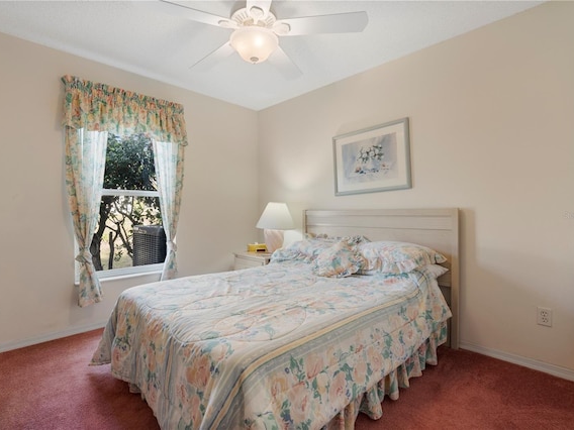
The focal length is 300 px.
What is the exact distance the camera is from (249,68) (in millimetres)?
2956

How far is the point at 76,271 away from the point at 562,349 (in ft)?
12.7

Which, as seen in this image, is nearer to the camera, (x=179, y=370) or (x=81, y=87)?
(x=179, y=370)

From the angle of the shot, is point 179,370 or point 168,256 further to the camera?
point 168,256

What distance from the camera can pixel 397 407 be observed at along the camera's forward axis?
1721mm

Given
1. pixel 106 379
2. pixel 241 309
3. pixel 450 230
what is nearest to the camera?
pixel 241 309

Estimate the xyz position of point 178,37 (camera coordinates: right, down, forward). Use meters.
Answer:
(-0.89, -1.45, 2.42)

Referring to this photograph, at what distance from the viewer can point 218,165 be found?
149 inches

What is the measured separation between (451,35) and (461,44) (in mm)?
111

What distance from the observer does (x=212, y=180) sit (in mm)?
3726

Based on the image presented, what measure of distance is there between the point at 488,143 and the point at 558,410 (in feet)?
5.70

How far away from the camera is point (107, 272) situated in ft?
9.80

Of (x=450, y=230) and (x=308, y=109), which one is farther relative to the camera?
(x=308, y=109)

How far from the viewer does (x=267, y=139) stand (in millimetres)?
4110

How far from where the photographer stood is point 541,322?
7.02ft

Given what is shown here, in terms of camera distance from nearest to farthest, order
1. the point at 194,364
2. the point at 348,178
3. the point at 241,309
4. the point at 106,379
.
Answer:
the point at 194,364 → the point at 241,309 → the point at 106,379 → the point at 348,178

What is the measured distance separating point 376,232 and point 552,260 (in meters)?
1.24

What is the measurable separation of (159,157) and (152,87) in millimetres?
751

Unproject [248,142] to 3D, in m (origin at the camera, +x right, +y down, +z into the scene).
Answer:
(-0.55, -1.00, 4.13)

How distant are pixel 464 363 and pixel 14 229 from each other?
12.0 ft

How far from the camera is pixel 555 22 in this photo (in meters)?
2.07

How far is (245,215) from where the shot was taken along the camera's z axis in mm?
4121

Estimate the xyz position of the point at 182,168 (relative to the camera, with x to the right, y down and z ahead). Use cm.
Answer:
(-118, -53, 332)
